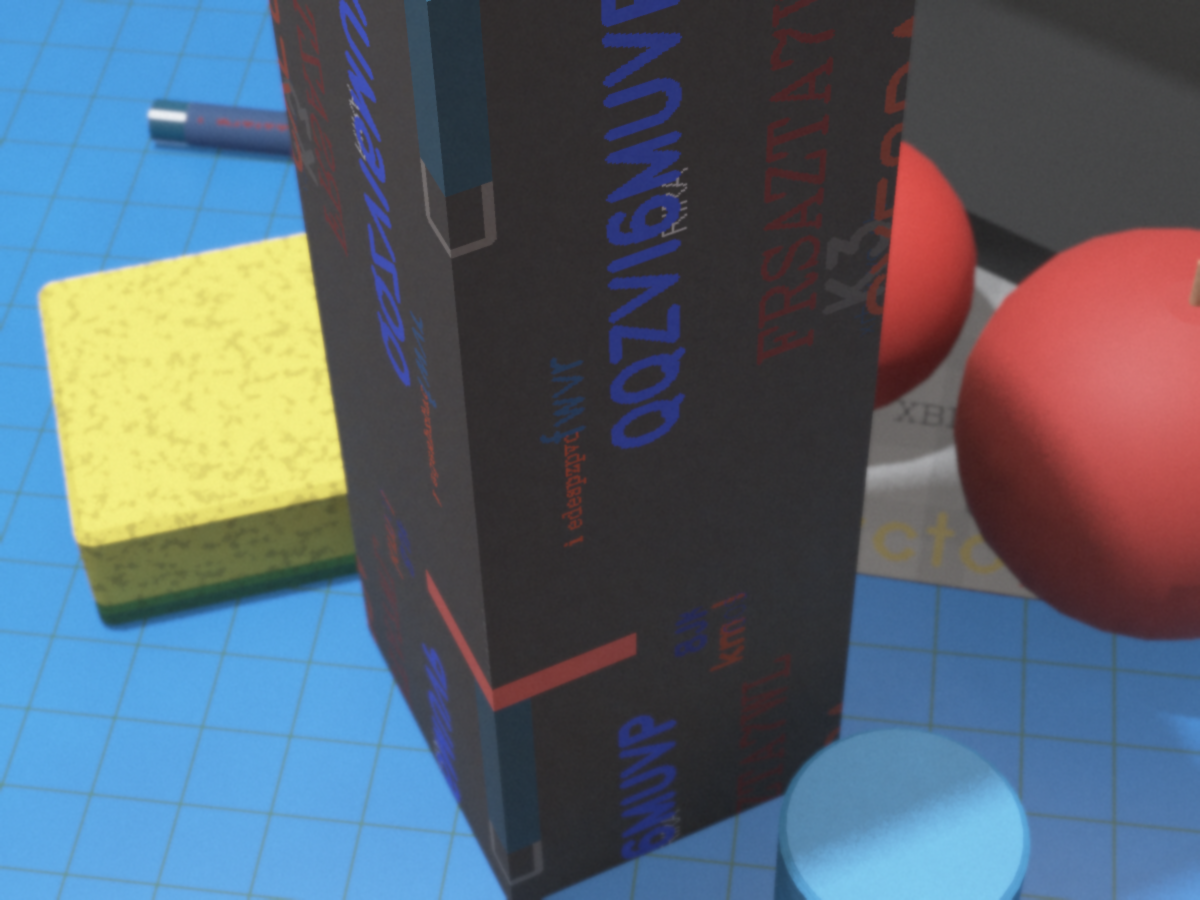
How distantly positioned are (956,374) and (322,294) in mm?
174

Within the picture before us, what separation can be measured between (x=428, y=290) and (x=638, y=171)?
1.38 inches

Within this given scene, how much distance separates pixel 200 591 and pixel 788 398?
164 millimetres

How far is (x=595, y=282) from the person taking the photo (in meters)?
0.328

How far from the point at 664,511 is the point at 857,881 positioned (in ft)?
0.234

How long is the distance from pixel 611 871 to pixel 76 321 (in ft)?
0.526

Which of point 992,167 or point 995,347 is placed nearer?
point 995,347

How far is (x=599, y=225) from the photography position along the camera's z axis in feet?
1.050

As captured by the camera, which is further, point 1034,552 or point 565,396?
point 1034,552

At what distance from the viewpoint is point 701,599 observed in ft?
1.298

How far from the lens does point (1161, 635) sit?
453mm

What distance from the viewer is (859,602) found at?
0.487 m

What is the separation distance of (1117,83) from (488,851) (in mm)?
242

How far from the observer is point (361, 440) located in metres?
0.417

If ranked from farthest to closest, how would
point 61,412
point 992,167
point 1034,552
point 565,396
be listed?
point 992,167 → point 61,412 → point 1034,552 → point 565,396

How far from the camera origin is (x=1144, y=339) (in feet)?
1.422

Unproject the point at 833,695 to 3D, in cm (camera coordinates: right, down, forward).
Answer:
(4.2, 4.4, 43.8)

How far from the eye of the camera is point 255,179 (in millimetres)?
570

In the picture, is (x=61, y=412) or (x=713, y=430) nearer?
(x=713, y=430)

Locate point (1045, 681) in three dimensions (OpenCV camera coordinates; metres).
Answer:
(0.087, 0.045, 0.474)

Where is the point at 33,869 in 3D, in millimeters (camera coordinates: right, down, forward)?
(-106, 78, 451)

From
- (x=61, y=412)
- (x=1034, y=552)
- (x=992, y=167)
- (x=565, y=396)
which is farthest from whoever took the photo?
(x=992, y=167)

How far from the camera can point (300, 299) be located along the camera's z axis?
1.650 ft
